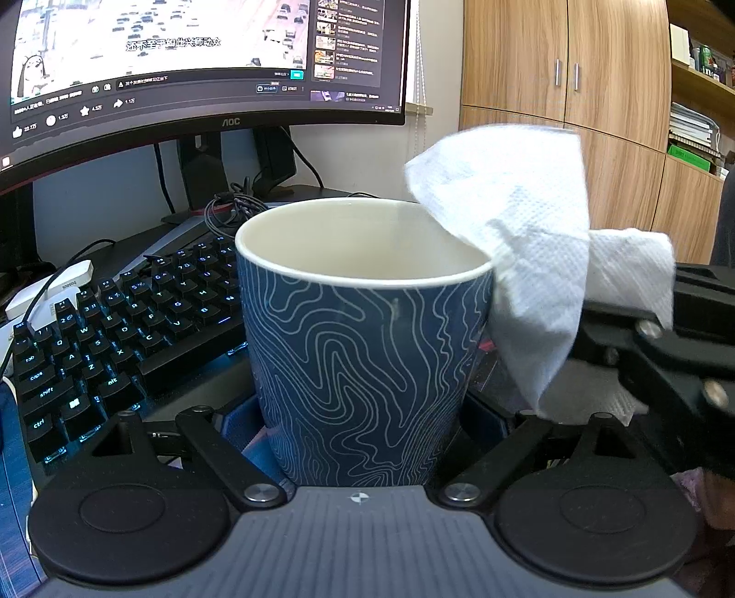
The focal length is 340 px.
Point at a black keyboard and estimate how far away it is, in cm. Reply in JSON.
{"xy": [141, 333], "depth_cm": 16.1}
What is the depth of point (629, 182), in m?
0.890
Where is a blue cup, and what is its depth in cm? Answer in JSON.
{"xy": [366, 308], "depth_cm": 7.6}
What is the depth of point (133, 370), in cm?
14.1
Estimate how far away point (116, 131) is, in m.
0.231
